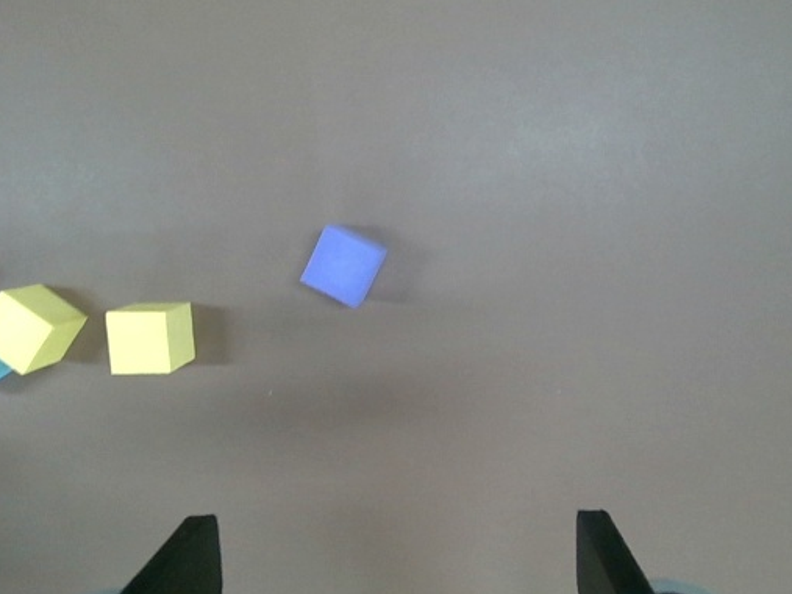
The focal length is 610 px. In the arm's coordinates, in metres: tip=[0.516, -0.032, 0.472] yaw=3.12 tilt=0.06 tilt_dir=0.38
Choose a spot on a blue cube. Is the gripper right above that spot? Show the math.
Blue cube: pixel (344, 264)
Going straight down, the gripper lands at: (451, 295)
Gap right in the image ≈ -0.098 m
Gap up in the image ≈ 0.039 m
Image right, in the arm's axes = (cos(yaw), sin(yaw)) = (cos(3.12), sin(3.12)) = (-1.000, 0.022)
Image up, in the arm's axes = (-sin(yaw), cos(yaw)) = (-0.022, -1.000)
Move = gap right × image right + gap up × image up = -0.098 × (-1.000, 0.022) + 0.039 × (-0.022, -1.000) = (0.097, -0.041) m
Target = tip + move = (0.516, -0.032) + (0.097, -0.041) = (0.613, -0.073) m
Distance to move = √(0.097² + (-0.041)²) = 0.105 m
Lined up (within 0.02 m)? 0.105 ≥ 0.02, so no
